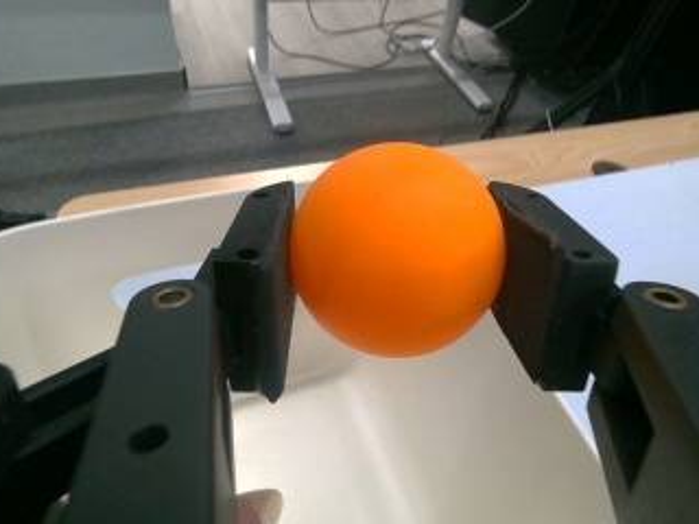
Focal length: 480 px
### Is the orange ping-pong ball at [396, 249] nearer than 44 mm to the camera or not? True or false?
False

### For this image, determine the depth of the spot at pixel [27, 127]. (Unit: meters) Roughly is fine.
Close to 1.47 m.

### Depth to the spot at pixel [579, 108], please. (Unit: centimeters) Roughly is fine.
I'd estimate 155 cm.

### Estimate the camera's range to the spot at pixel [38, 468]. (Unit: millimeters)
The spot at pixel [38, 468] sits about 63 mm away.

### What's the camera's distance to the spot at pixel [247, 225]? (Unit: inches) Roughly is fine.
Close to 4 in.

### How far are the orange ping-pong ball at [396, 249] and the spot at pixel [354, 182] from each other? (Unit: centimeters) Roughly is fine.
About 2 cm.

